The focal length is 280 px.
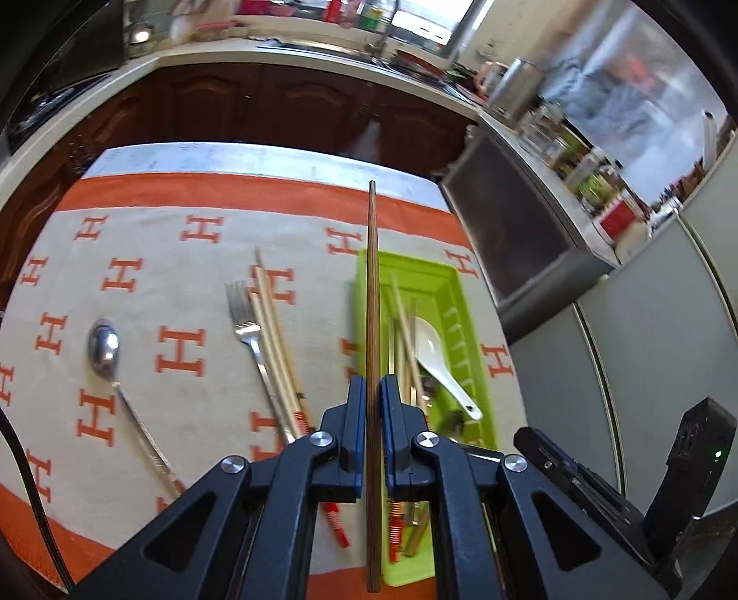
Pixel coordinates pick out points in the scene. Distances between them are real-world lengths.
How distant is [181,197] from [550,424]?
2.679 ft

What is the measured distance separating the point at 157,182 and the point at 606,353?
84.6 centimetres

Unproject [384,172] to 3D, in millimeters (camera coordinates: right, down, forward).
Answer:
(31, -255, 469)

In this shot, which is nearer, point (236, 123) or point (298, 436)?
point (298, 436)

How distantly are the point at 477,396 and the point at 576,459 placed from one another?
0.465 meters

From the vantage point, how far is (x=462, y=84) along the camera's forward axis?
0.901 m

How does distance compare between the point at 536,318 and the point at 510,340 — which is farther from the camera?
the point at 510,340

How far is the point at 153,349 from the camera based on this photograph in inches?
7.83

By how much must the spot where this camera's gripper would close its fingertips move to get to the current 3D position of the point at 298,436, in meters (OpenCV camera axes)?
(-0.055, 0.063, 0.076)

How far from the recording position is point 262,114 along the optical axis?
2.248 ft

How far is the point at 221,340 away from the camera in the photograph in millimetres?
229

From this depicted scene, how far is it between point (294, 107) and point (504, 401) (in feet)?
3.052

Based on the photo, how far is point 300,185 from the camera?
367 millimetres

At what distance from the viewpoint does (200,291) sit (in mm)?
243

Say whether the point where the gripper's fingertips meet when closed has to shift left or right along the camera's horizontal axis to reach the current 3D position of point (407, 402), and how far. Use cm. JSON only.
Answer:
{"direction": "right", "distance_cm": 3.5}

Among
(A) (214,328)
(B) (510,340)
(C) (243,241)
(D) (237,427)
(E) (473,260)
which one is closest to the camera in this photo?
(D) (237,427)

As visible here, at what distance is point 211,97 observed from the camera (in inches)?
22.70

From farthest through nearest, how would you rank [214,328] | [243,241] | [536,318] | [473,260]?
[536,318] → [473,260] → [243,241] → [214,328]

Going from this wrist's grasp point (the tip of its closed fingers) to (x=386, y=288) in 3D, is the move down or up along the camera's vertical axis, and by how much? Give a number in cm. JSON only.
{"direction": "up", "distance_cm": 6.2}

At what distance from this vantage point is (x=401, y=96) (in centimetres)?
70.2

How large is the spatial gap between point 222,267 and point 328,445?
24.8 centimetres

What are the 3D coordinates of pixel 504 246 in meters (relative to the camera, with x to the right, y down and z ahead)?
(0.378, -0.186, 0.705)

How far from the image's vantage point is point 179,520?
0.138ft

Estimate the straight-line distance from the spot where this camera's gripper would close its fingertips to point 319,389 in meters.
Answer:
0.120

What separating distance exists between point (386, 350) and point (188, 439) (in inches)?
7.92

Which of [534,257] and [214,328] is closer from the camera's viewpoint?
[214,328]

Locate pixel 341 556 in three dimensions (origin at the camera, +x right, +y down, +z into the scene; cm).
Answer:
(-2.1, 19.7, 16.7)
